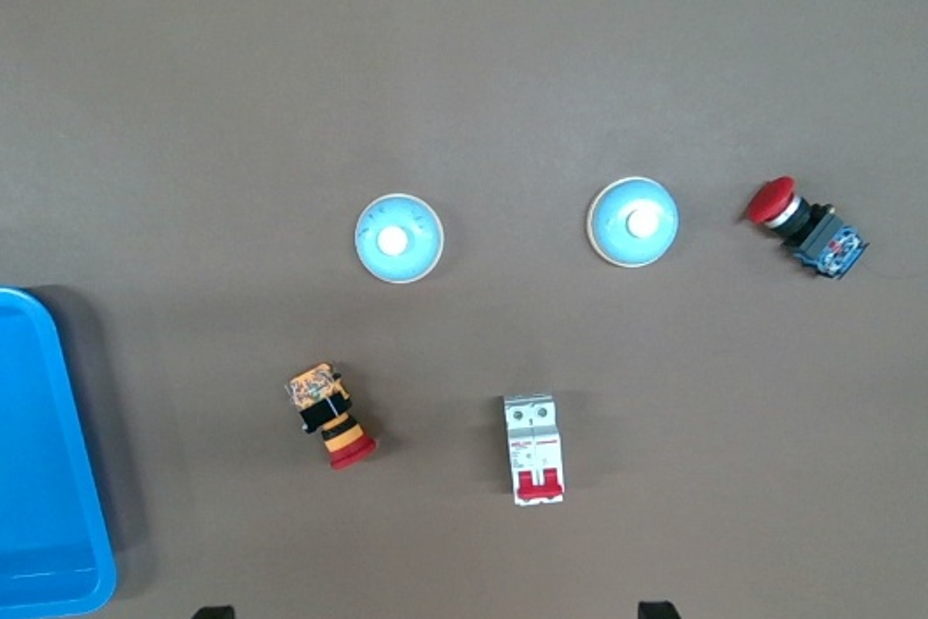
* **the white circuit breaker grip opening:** 3.4 cm
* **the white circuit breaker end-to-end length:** 7.6 cm
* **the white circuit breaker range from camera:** 48.8 cm
